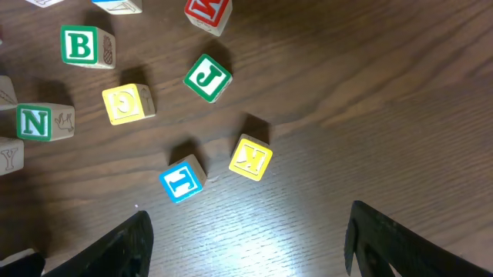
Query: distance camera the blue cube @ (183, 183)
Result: 0.220 m.
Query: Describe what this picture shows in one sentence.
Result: Several letter blocks with green, yellow, blue and red faces are scattered on a dark wood-grain surface, with two dark gripper fingers at the bottom edge.
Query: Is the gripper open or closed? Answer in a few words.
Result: The gripper is open.
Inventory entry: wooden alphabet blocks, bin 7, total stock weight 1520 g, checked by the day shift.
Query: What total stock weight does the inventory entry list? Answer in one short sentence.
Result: The listed total stock weight is 1520 g.
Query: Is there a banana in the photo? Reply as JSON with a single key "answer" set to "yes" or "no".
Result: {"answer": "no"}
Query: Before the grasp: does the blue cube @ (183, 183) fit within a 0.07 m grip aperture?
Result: Yes.
